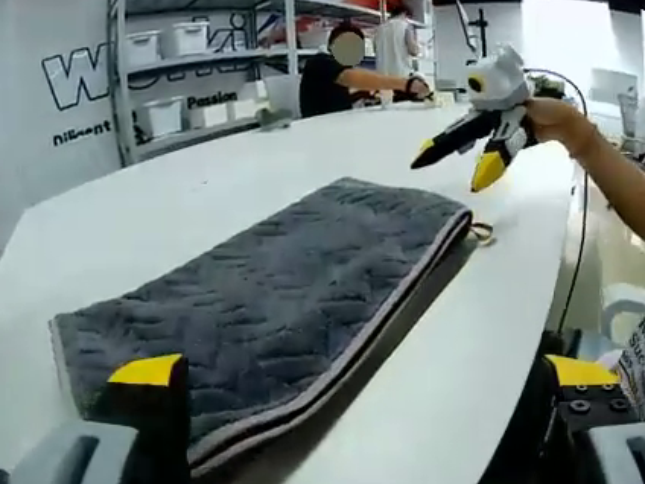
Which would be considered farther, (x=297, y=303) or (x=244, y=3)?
(x=244, y=3)

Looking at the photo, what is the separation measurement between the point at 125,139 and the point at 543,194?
2.805 metres

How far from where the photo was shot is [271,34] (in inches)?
111.58

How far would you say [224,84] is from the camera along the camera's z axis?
2.822m

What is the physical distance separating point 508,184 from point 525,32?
604.9 centimetres

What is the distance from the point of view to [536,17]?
3.691 meters

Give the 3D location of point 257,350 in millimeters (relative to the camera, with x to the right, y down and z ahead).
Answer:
(-37, 60, 170)

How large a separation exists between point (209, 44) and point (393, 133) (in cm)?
271.2

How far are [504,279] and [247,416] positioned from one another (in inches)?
8.48

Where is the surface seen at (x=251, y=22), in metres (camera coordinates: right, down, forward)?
(-0.853, -2.275, 2.778)

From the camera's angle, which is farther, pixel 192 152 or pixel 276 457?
pixel 192 152

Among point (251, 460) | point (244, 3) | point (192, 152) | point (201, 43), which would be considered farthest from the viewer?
point (244, 3)

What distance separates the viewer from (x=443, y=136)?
1.343ft

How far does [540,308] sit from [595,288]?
5.456 ft

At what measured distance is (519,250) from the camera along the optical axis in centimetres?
26.3

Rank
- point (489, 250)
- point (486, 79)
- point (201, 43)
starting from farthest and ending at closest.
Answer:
point (201, 43) > point (486, 79) > point (489, 250)

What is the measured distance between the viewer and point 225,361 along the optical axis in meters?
0.165

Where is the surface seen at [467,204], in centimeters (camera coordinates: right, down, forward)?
(18.1, -4.5, 37.1)

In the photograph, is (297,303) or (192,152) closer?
(297,303)

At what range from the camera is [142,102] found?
227.7cm

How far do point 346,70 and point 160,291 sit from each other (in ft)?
5.290

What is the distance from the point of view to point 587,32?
3.088 meters

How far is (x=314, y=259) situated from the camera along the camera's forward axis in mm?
258
